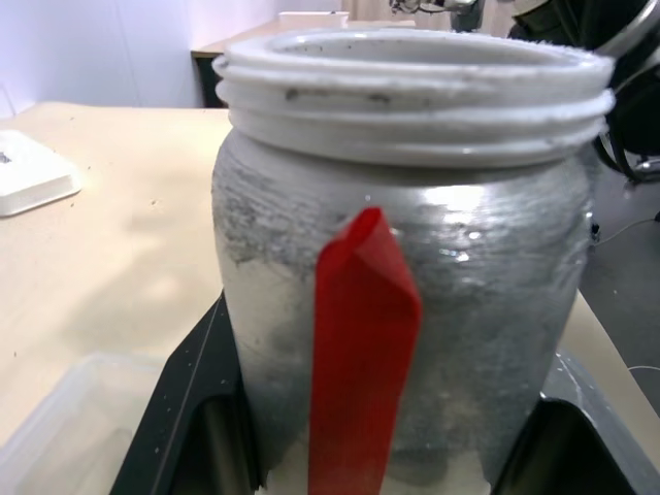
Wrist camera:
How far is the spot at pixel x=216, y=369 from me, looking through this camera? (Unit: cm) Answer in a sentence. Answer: The distance from the camera to the spot at pixel x=216, y=369 is 6 cm.
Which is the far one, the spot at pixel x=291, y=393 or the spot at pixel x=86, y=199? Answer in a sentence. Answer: Measured from the camera, the farther of the spot at pixel x=291, y=393 and the spot at pixel x=86, y=199 is the spot at pixel x=86, y=199.
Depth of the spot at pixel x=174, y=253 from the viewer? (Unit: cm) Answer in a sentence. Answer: The distance from the camera to the spot at pixel x=174, y=253 is 33 cm.
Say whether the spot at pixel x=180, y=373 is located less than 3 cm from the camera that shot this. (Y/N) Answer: N
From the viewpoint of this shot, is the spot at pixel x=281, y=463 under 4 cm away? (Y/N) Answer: N
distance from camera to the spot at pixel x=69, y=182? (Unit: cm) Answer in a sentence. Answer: The photo places the spot at pixel x=69, y=182 at a depth of 40 cm.
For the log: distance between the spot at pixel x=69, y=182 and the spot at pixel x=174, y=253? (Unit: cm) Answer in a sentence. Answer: The real-world distance between the spot at pixel x=69, y=182 and the spot at pixel x=174, y=253 is approximately 16 cm.
